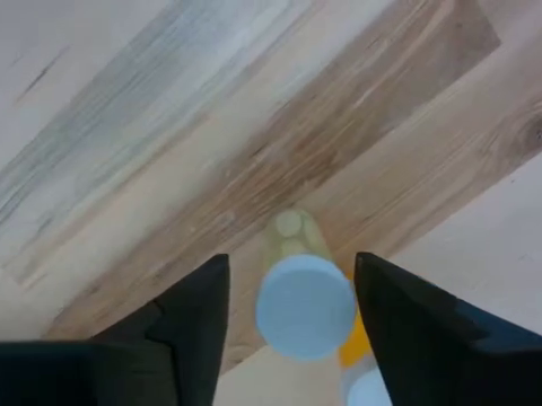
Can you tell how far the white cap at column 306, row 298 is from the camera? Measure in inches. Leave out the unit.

4

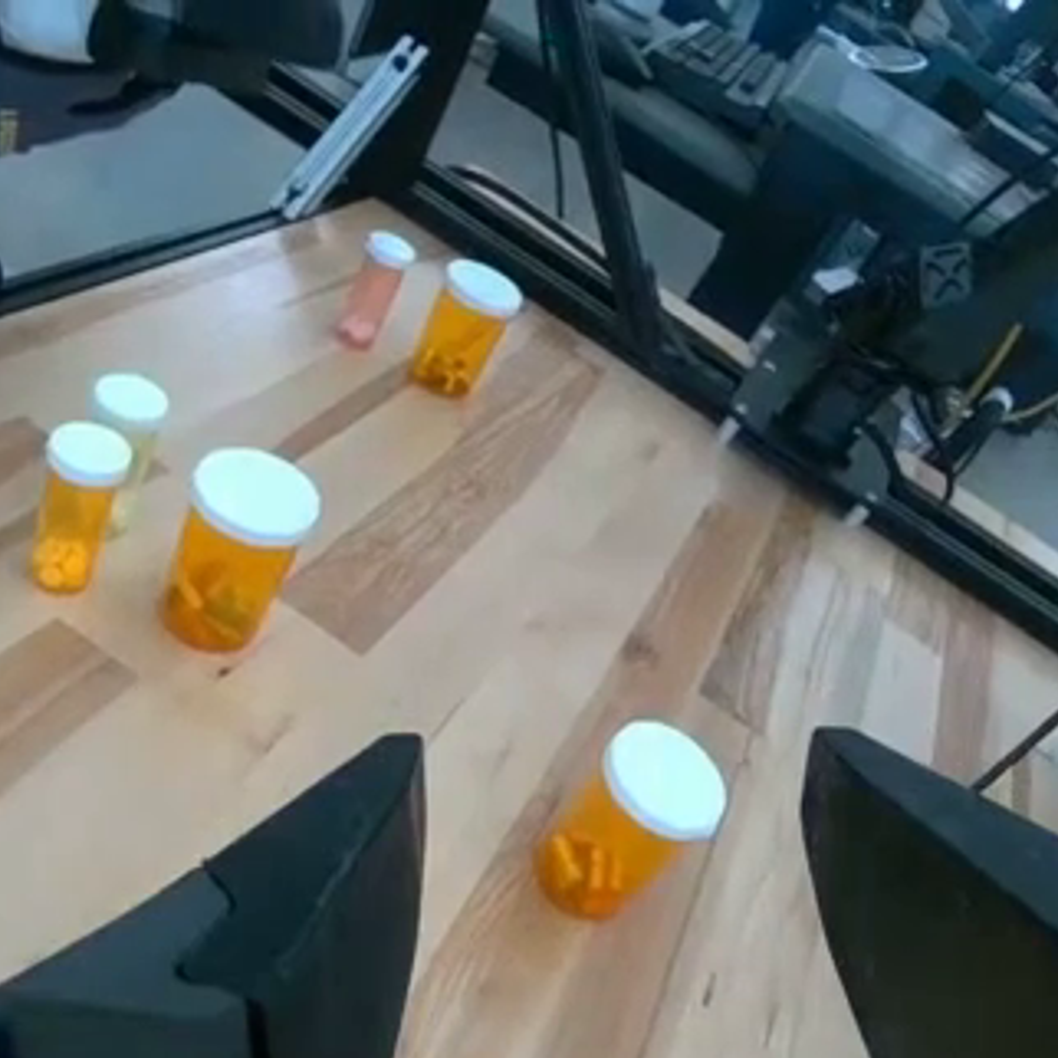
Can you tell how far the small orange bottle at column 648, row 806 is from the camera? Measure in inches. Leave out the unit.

14

